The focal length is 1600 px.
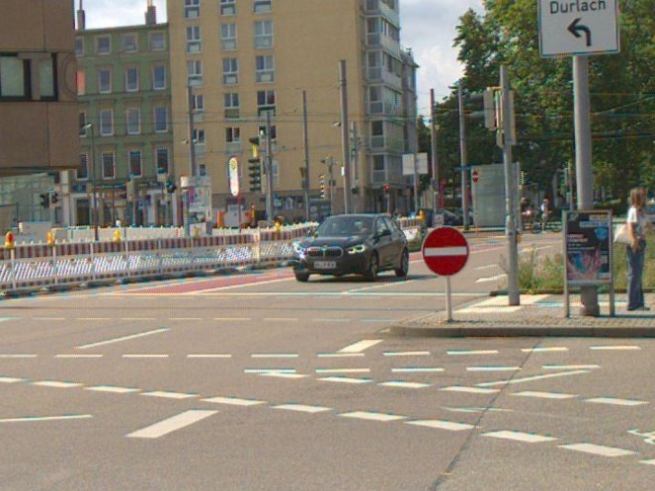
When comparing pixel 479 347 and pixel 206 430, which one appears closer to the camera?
pixel 206 430

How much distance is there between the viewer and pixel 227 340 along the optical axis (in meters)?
19.1

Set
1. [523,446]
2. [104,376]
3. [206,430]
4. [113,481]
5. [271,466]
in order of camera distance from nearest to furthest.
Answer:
1. [113,481]
2. [271,466]
3. [523,446]
4. [206,430]
5. [104,376]

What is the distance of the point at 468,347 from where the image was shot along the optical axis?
17556 mm

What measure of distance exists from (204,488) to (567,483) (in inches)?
78.4

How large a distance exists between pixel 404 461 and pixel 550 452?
0.95 m

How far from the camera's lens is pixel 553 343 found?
58.4 ft

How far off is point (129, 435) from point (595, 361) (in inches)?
244

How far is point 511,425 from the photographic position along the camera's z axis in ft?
37.0

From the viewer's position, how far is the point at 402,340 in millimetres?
18659

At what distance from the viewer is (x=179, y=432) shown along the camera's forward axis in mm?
11143

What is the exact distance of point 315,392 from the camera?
1347 cm

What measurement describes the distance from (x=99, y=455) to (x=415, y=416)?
2826 mm

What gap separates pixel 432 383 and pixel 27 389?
3.53 meters

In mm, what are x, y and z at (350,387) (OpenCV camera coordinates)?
(184, 1163, 13810)

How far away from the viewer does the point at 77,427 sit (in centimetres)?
1134

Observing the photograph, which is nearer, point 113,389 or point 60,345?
point 113,389

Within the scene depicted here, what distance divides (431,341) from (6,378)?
5.61 m

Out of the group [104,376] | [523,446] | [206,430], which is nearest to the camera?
[523,446]

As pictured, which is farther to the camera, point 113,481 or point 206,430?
point 206,430

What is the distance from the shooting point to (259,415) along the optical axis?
1200 cm

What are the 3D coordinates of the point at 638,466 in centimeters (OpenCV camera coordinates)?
(179, 123, 958)

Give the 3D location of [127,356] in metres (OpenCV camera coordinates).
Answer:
(-2.15, 1.14, 17.08)
